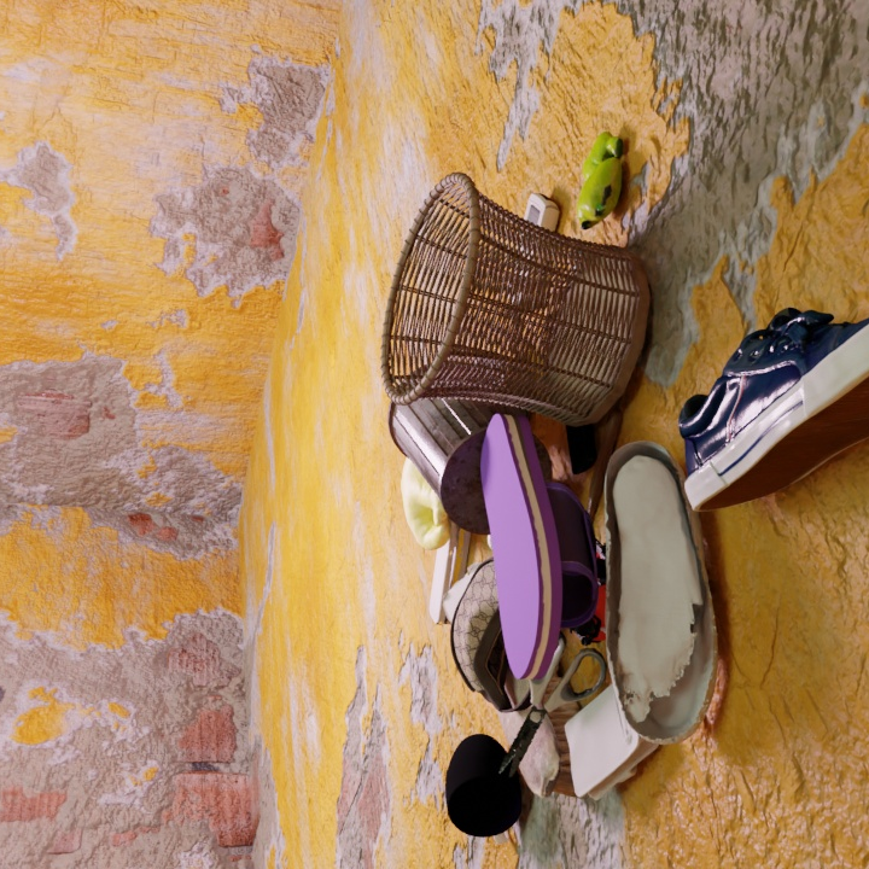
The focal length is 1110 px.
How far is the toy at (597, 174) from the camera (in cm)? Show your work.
Edges: (605, 131), (591, 227)
Actual span parallel to the image plane ≈ 10.1 cm
Apparent span = √((605 − 591)² + (227 − 131)²) = 97 px
Distance = focal length × actual span ÷ apparent span = 1110 × 10.1 ÷ 97 = 115.6 cm
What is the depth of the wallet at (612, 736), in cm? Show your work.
Edges: (575, 796), (650, 741)
Actual span parallel to the image plane ≈ 8.5 cm
Apparent span = √((650 − 575)² + (796 − 741)²) = 93 px
Distance = focal length × actual span ÷ apparent span = 1110 × 8.5 ÷ 93 = 101.5 cm
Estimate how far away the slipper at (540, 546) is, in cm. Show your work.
Edges: (505, 414), (540, 680)
Actual span parallel to the image plane ≈ 24.3 cm
Apparent span = √((540 − 505)² + (680 − 414)²) = 268 px
Distance = focal length × actual span ÷ apparent span = 1110 × 24.3 ÷ 268 = 100.6 cm
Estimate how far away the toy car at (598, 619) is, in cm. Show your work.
Edges: (596, 542), (594, 644)
Actual span parallel to the image plane ≈ 9.7 cm
Apparent span = √((596 − 594)² + (644 − 542)²) = 102 px
Distance = focal length × actual span ÷ apparent span = 1110 × 9.7 ÷ 102 = 105.6 cm
